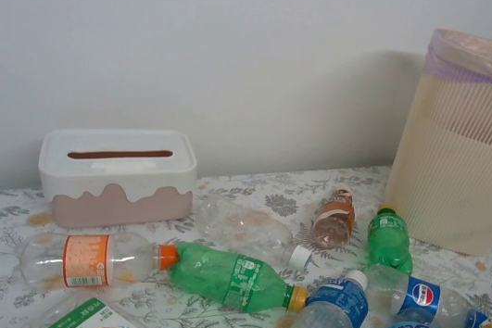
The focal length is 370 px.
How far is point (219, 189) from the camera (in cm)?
62.8
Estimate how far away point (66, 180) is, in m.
0.438
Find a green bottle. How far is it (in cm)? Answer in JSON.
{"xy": [239, 282], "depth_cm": 40.5}
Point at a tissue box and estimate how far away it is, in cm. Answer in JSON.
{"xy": [104, 176], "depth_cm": 45.2}
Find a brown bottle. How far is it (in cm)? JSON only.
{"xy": [334, 222], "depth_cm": 52.4}
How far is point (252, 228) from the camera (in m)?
0.544
